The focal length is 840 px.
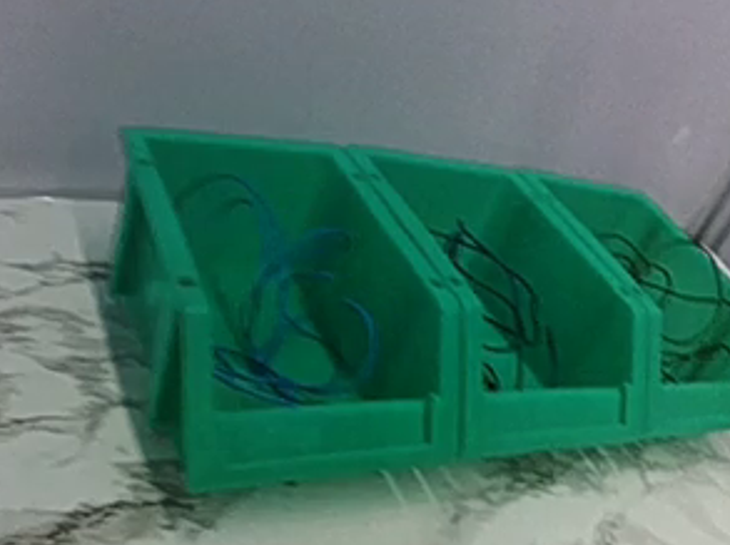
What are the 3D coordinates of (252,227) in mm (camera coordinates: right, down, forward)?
(-59, -24, 440)

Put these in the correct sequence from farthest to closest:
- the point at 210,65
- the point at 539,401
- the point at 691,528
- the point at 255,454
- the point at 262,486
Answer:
the point at 210,65 > the point at 691,528 > the point at 539,401 > the point at 262,486 > the point at 255,454

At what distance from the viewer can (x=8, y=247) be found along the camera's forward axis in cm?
41.7

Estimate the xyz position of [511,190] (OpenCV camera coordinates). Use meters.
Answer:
(0.087, -0.050, 0.497)

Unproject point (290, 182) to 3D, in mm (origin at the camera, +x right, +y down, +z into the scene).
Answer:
(-39, -47, 436)

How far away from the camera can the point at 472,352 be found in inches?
13.98

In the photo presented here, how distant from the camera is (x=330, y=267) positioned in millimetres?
432

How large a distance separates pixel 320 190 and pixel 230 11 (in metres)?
0.130

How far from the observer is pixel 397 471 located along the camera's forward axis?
1.237 feet

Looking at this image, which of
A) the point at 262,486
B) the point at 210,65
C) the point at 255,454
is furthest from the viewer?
the point at 210,65

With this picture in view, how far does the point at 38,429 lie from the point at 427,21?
0.361 m

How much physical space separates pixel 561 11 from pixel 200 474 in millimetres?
435

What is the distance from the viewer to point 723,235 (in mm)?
811

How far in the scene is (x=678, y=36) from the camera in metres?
0.642

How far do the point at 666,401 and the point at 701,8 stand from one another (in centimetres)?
37.1

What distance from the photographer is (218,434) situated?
0.302 meters

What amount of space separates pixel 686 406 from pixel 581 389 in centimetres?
8.0

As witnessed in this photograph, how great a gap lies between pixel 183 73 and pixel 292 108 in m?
0.081

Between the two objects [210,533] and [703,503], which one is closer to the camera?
[210,533]

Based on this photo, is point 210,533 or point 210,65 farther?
point 210,65

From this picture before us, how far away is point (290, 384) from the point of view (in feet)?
1.292

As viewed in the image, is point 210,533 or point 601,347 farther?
point 601,347

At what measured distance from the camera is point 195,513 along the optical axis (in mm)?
318
